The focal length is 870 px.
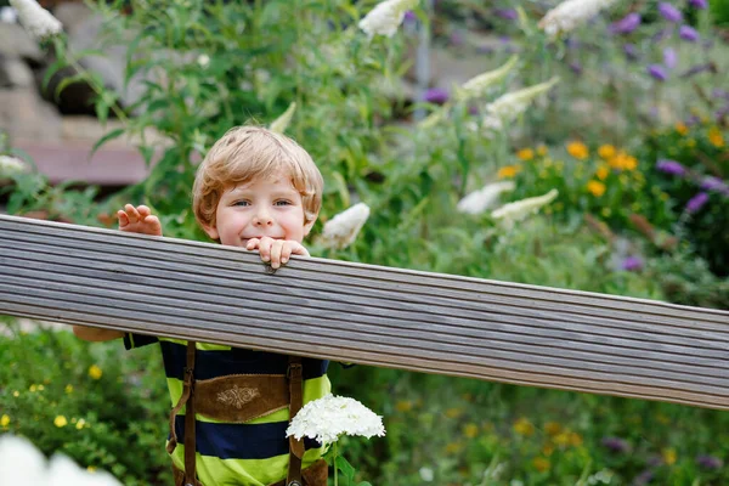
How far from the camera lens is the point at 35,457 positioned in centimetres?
41

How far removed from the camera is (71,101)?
627 cm

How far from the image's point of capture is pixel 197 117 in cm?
257

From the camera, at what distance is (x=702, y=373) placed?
133 centimetres

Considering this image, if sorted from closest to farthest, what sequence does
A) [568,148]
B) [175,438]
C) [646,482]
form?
[175,438] < [646,482] < [568,148]

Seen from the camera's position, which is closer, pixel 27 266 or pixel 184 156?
pixel 27 266

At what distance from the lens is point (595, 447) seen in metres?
3.23

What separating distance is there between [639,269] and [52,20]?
2.49 meters

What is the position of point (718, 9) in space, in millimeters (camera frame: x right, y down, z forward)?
(2218, -1465, 5453)

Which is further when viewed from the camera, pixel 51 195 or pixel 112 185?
pixel 112 185

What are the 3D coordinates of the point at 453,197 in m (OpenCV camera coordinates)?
(0.31, -0.16, 3.01)

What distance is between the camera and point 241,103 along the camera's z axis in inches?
105

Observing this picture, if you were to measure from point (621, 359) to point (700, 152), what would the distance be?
10.3ft

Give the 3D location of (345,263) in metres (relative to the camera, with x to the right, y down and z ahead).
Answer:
(-0.03, 0.03, 1.31)

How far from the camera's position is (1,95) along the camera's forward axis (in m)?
5.96

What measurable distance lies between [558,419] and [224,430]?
1.98m

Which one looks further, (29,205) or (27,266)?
(29,205)

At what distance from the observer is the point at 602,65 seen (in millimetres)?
5637

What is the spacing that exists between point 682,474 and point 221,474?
1.83 m

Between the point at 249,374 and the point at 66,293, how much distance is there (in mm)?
374

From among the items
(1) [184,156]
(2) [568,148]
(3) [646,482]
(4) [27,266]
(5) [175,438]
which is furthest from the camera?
(2) [568,148]

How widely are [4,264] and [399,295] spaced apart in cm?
59

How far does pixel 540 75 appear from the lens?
5461mm
